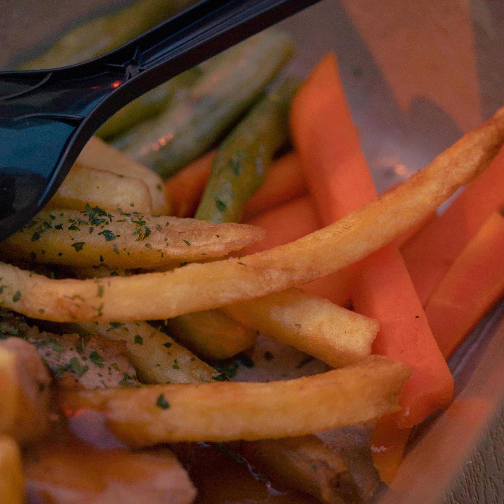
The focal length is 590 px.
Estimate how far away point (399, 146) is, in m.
0.205
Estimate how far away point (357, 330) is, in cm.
12.2
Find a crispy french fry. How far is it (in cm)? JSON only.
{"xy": [254, 267], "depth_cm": 11.7}
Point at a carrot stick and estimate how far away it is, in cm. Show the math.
Position in the image: (387, 263)
Endpoints: (308, 79), (432, 411)
Size in the image = sqrt((432 - 308)^2 + (411 - 79)^2) = 354 px
Physical size: about 8.6 cm
Depth = focal length * physical size / size in the image = 590 * 8.6 / 354 = 14.3 cm
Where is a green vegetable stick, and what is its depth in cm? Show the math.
Position in the image: (208, 104)
Endpoints: (140, 162), (288, 36)
Size in the image = sqrt((288 - 140)^2 + (162 - 36)^2) = 194 px
Physical size: about 5.9 cm
Depth = focal length * physical size / size in the image = 590 * 5.9 / 194 = 17.9 cm
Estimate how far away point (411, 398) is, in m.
0.129
